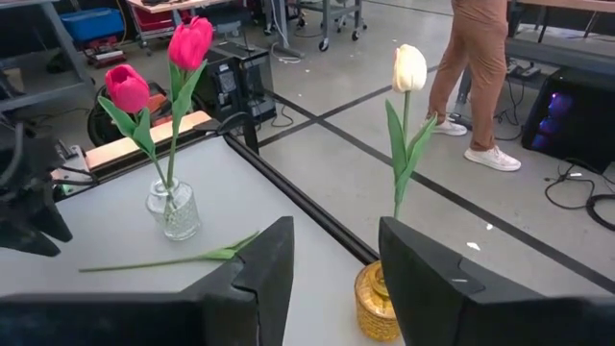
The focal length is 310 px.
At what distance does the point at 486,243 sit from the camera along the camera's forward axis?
4.937 feet

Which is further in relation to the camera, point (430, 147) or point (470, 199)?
point (430, 147)

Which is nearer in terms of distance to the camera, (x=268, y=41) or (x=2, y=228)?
(x=2, y=228)

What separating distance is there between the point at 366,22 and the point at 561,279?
4.127 meters

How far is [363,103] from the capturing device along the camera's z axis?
104.68 inches

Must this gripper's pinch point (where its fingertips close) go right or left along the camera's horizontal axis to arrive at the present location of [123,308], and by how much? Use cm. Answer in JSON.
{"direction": "left", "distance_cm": 3.1}

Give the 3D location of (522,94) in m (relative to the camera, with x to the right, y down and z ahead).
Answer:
(1.655, -0.621, 2.389)

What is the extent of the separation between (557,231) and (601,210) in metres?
0.324

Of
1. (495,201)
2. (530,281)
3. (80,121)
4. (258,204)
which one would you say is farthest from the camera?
(80,121)

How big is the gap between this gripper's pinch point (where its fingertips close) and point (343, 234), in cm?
39.7

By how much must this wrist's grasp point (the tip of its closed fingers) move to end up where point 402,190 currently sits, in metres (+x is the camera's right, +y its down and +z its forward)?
(0.089, -0.001, 0.223)

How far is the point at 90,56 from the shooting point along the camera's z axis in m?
3.499

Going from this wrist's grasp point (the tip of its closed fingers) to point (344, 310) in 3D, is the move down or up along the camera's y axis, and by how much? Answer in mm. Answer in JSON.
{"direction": "down", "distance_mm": 161}

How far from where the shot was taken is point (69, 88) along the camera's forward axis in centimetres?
224.6

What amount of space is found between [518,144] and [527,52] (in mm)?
648

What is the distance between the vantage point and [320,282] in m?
0.445

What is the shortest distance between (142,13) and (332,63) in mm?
2347

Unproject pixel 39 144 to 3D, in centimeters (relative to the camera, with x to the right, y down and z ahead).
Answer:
(-28.9, -3.2, 33.1)

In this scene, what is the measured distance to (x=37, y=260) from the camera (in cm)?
48.8

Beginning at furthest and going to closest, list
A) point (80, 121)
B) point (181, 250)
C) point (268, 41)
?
point (268, 41) > point (80, 121) > point (181, 250)

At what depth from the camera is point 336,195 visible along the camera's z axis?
1808 millimetres

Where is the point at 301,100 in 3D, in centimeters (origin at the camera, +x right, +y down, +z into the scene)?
(-6.6, -65.9, 276.1)

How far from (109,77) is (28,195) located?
0.192 metres

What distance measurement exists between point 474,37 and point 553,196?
991 mm

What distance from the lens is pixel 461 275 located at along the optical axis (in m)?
0.065

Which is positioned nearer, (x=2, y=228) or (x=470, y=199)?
(x=2, y=228)

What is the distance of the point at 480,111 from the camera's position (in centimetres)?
183.4
